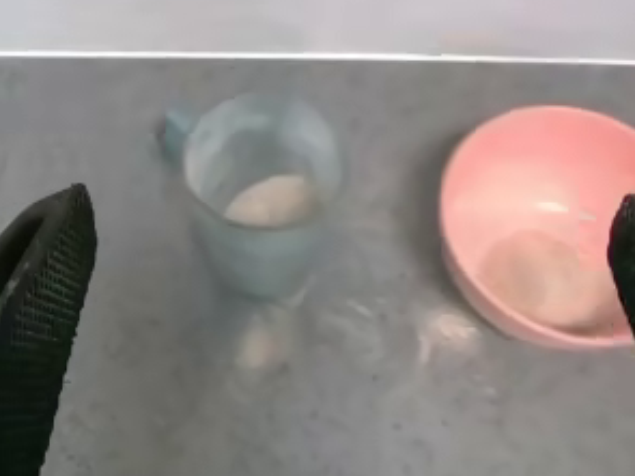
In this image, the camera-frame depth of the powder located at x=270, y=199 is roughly 38.8 centimetres.
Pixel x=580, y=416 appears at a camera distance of 40.5 centimetres.
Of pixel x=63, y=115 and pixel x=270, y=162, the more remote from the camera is pixel x=63, y=115.
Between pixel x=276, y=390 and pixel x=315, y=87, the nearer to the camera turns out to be pixel x=276, y=390.
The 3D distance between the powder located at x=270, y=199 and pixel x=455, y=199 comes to 10.7 centimetres.
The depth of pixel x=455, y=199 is 40.5 centimetres.
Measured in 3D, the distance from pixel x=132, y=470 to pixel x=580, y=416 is 25.5 centimetres.
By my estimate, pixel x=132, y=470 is 37.5 centimetres from the camera.
